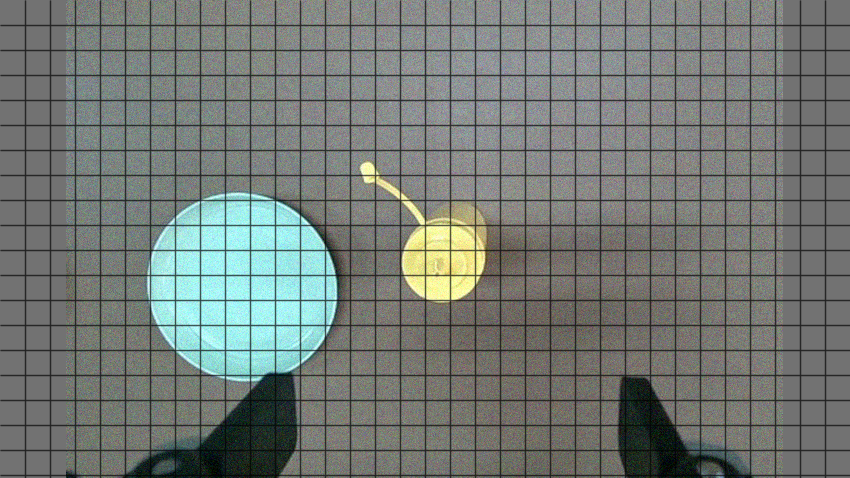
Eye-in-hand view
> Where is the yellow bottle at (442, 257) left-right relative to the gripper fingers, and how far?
28 mm left
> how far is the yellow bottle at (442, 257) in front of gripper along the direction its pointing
246 mm
